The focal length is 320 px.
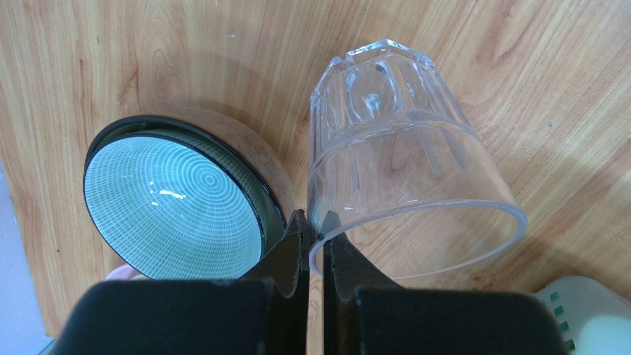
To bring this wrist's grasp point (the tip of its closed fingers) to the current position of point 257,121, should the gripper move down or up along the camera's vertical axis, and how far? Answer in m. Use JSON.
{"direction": "up", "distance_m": 0.059}

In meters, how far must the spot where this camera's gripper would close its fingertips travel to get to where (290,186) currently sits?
0.05

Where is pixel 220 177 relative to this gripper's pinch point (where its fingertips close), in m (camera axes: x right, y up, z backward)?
(-0.067, 0.021, -0.069)

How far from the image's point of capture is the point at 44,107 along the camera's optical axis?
254mm

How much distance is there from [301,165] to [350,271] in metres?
0.15

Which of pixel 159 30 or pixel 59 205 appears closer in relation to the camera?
pixel 159 30

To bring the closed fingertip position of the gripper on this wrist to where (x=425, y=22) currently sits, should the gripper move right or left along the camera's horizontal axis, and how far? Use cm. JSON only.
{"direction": "right", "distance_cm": 5.6}

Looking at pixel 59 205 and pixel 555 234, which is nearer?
pixel 555 234

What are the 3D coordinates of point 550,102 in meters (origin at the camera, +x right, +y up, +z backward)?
(0.125, 0.042, -0.171)

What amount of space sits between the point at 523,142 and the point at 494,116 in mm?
24

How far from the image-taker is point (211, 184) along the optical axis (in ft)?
0.73

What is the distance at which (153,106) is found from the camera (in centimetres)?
23.0

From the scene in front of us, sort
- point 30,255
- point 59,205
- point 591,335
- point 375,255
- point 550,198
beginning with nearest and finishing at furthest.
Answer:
point 591,335
point 550,198
point 375,255
point 59,205
point 30,255

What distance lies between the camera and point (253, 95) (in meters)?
0.21

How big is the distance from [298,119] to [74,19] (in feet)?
0.54

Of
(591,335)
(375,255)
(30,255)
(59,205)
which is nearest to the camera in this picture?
(591,335)

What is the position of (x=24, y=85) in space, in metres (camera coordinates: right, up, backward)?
(-0.230, 0.074, -0.248)

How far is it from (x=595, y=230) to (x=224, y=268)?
0.24 meters

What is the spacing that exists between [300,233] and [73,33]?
0.743 feet

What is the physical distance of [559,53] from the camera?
0.16 m

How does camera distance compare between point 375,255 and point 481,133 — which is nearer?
point 481,133

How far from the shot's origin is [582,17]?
0.494 feet

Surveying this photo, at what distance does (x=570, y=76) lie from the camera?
0.535 feet

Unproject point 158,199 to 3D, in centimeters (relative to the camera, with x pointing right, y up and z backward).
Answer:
(-11.3, -1.4, -22.4)

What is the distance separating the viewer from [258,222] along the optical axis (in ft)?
0.56

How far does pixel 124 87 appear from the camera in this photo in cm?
22.8

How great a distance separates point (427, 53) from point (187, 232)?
19.7 centimetres
